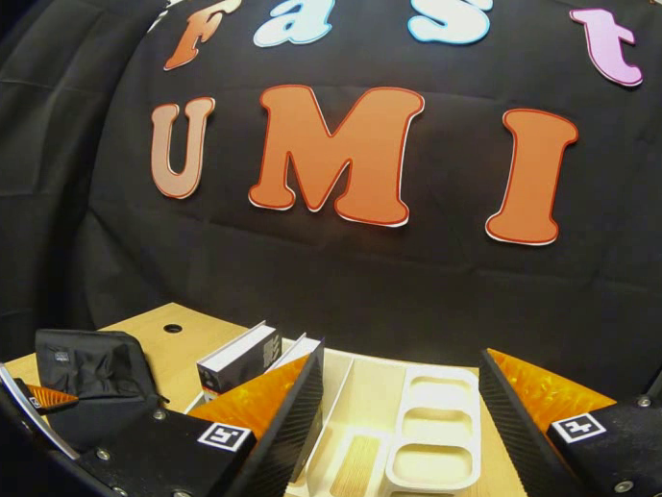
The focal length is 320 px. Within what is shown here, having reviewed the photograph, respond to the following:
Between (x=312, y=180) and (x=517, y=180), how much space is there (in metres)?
0.396

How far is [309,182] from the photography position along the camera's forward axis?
2.011ft

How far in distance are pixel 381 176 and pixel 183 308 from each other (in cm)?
75.4

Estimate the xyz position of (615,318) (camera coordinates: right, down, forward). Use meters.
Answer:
(0.631, 0.201, 0.467)

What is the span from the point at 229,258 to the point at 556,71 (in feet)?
2.885

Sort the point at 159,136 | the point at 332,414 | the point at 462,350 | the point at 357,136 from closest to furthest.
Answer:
1. the point at 332,414
2. the point at 357,136
3. the point at 462,350
4. the point at 159,136

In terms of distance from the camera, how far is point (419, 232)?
1.883 ft

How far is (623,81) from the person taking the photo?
0.315 m

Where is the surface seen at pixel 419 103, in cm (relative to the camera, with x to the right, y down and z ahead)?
(15.2, -30.1, 49.3)

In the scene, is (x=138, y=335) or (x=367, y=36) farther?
(x=138, y=335)

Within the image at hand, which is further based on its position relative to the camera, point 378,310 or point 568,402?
point 378,310

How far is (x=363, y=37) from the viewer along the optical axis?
497 millimetres

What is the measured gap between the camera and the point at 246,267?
753 millimetres

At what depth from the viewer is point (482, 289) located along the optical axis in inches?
22.41

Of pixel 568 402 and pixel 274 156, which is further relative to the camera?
pixel 274 156

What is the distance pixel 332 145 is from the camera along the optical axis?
57.1 centimetres

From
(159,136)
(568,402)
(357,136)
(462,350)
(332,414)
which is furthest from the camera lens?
(159,136)

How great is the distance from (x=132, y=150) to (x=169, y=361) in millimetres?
732

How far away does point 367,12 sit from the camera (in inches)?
18.85

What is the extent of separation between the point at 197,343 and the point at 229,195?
1.366 feet

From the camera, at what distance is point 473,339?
616 millimetres

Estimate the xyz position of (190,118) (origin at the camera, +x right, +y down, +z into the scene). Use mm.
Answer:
(-387, -371, 692)

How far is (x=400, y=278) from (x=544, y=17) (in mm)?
722
